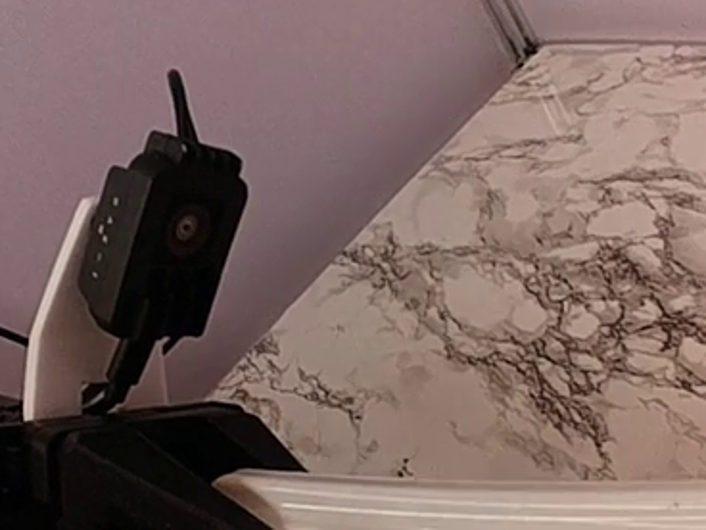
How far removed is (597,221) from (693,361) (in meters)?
0.158

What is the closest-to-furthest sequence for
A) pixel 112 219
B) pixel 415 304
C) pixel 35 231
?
pixel 112 219
pixel 415 304
pixel 35 231

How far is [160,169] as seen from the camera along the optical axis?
0.160 metres

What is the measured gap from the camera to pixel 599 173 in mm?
514

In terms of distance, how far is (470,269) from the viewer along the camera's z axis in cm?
52.0

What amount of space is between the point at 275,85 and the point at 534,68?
28.8 centimetres

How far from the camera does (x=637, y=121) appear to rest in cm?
53.3

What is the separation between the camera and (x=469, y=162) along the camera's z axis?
2.103 feet

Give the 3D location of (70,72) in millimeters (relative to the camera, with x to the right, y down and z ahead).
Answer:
(-259, -178, 552)

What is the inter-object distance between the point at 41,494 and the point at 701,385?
12.97 inches

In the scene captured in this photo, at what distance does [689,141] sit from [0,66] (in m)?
0.588

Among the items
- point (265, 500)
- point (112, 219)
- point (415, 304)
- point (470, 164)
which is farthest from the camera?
point (470, 164)

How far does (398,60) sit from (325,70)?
0.095 meters

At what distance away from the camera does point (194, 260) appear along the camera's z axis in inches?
7.02

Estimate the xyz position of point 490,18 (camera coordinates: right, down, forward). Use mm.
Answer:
(168, -312, 782)

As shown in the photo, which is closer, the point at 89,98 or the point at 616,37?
the point at 89,98

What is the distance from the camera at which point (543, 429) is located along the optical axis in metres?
0.374

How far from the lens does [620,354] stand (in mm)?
379

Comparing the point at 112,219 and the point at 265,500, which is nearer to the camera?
the point at 265,500

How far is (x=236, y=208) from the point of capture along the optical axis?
7.21 inches

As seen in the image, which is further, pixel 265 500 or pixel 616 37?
pixel 616 37

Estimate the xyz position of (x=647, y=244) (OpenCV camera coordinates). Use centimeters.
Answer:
(20.4, -1.6, 42.8)

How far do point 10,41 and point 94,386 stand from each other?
473mm
